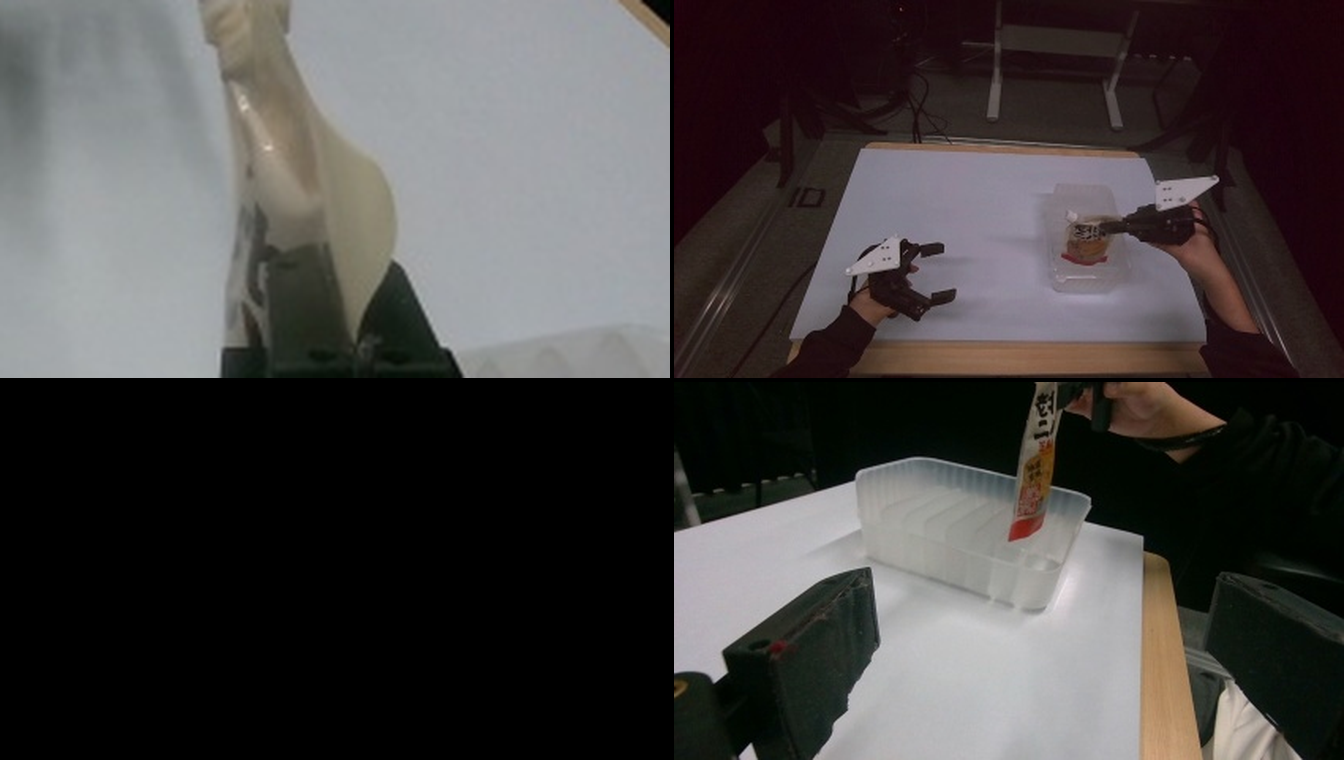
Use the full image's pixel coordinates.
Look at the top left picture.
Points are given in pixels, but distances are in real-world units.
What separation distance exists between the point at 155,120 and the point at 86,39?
0.101 meters

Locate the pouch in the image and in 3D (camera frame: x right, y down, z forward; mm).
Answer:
(301, 182), at (-5, -1, 103)

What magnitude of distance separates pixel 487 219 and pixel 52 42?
300 mm

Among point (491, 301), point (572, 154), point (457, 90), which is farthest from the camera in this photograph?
point (457, 90)

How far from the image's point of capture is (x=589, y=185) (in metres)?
0.427

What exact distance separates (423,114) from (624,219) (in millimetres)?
128

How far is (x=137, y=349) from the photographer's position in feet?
1.034

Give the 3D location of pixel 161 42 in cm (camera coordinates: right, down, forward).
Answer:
(-11.5, -9.6, 49.3)

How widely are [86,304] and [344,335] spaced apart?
26.8 cm

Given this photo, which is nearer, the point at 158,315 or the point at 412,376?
the point at 412,376

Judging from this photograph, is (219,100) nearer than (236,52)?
No

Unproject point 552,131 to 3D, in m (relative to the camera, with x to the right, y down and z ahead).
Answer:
(0.127, -0.033, 0.461)

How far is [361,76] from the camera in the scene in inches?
19.08

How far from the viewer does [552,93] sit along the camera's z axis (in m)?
0.490

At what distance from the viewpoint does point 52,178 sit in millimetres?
389

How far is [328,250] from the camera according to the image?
105mm

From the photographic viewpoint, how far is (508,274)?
1.220 feet

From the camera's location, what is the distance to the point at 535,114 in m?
0.472
